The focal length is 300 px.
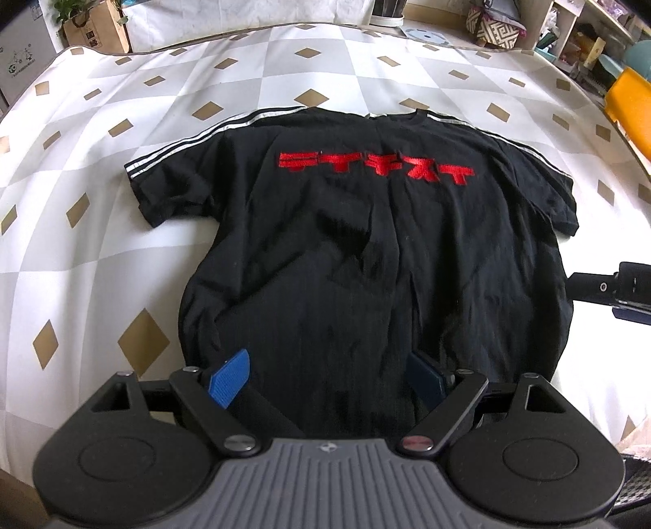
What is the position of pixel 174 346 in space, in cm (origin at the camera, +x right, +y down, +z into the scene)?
(-12.7, 5.4, 22.6)

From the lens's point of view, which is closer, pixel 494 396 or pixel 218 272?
pixel 494 396

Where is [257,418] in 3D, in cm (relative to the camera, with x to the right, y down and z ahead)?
(-4.4, 8.6, 17.5)

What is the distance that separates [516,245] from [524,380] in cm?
24.5

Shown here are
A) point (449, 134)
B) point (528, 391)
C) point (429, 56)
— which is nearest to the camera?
point (528, 391)

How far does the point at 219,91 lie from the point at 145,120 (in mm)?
141

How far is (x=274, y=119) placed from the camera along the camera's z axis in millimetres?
357

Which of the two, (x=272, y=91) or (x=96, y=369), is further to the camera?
(x=272, y=91)

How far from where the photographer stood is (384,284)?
0.253 meters

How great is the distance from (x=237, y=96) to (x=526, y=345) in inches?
20.94

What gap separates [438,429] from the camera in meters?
0.065

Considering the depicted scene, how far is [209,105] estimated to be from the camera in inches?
16.36

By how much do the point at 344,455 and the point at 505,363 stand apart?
9.00 inches

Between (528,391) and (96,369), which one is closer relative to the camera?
(528,391)

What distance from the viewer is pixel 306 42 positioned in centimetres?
51.1

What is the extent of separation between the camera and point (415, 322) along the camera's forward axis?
0.240m

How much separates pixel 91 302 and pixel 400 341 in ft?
0.998

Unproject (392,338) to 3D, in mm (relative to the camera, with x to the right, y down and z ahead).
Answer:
(52, 44, 234)

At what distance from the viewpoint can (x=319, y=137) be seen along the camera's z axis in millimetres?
324

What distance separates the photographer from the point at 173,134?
37.0 cm

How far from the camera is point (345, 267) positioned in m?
0.258

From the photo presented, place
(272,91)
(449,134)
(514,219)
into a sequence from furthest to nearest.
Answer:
1. (272,91)
2. (449,134)
3. (514,219)

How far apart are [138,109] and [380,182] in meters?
0.478
